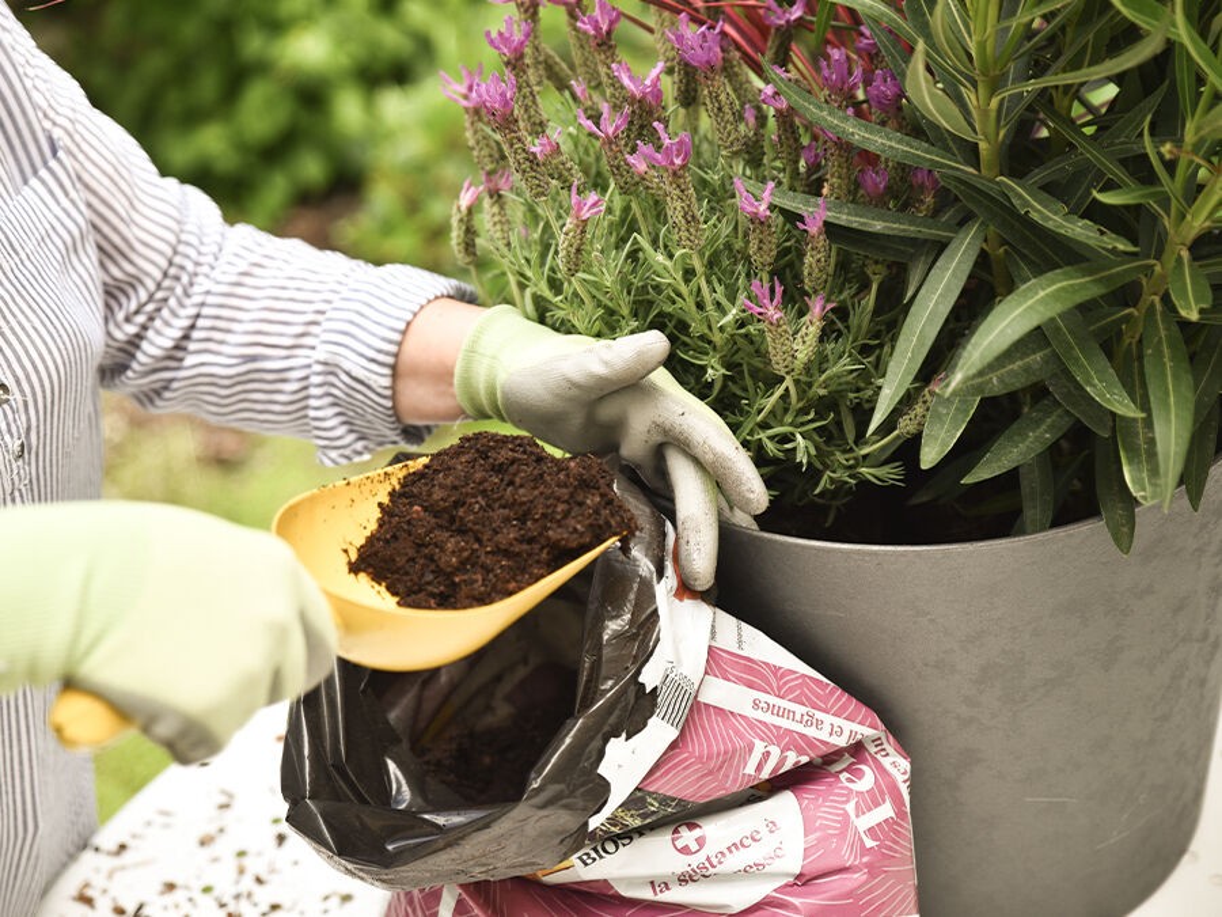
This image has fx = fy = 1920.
Distance from camera: which is greater, the green glove cuff at x=496, y=359 or the yellow plastic scoop at x=352, y=599?
Answer:
The green glove cuff.
Is the distance from the camera to the point at x=175, y=322 smaller than the distance from the camera to the green leaf at x=929, y=317?
Answer:
No.
Are the camera and the gardening glove at x=613, y=417 separated by more than 49 centimetres?
Answer:
Yes.
is the point at x=1128, y=344 nearer to camera compared to the point at x=71, y=371
Answer:
Yes.
Quick check: how far is the gardening glove at x=613, y=417 from the yellow plastic scoop at x=352, y=599? Round it. Spell it out.
Answer:
Twenty-six centimetres.
Not the pixel distance, the real one: how far is the point at x=1128, y=344 from the green glove cuff at x=496, y=359? Round it. Spell it out.
Answer:
Forty centimetres.
Checking: how far is the green leaf at x=929, y=317 from the point at x=71, y=371? Round it. Spell it out.
Answer:
Fifty-six centimetres.
How far does the camera sit from the point at x=226, y=772? Round it. Spell it out.
Answer:
One hundred thirty-seven centimetres.
